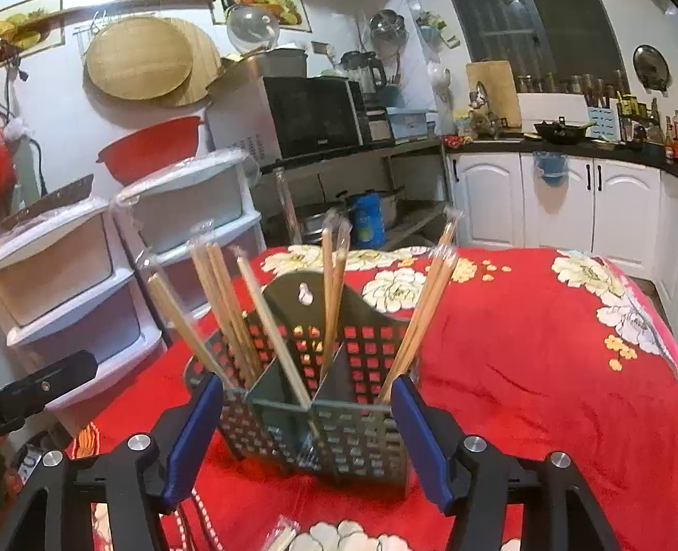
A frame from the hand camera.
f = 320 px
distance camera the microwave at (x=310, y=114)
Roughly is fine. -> 88 cm
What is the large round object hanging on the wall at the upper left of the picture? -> It is a round, tan woven tray.
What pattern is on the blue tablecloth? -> The tablecloth is red, with flowers.
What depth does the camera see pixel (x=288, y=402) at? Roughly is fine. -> 24 cm
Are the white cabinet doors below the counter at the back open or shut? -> They are shut.
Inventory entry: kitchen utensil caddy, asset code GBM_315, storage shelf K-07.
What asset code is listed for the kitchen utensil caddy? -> The asset code listed for the caddy is GBM_315.
